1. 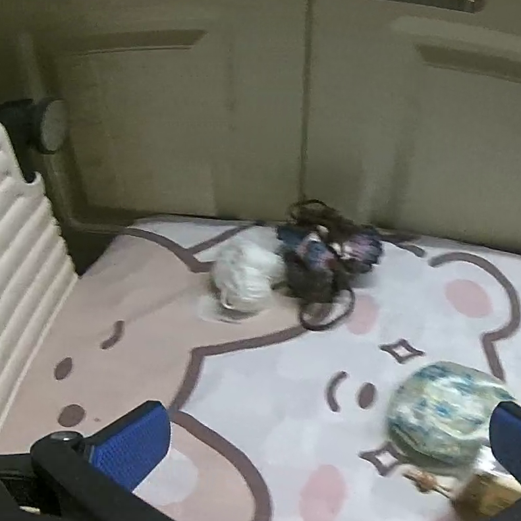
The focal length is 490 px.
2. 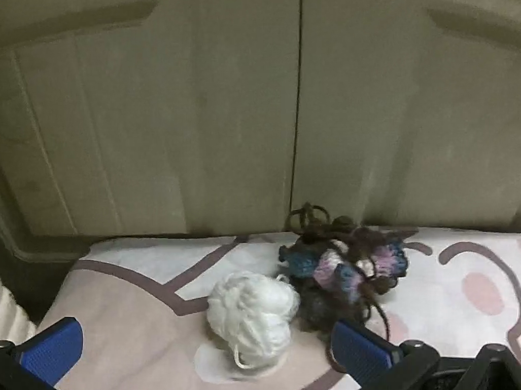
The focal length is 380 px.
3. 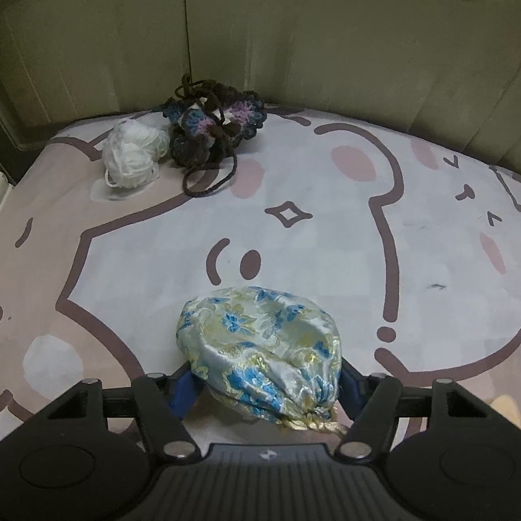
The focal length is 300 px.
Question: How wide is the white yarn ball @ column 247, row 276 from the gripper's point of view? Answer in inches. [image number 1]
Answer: 2.3

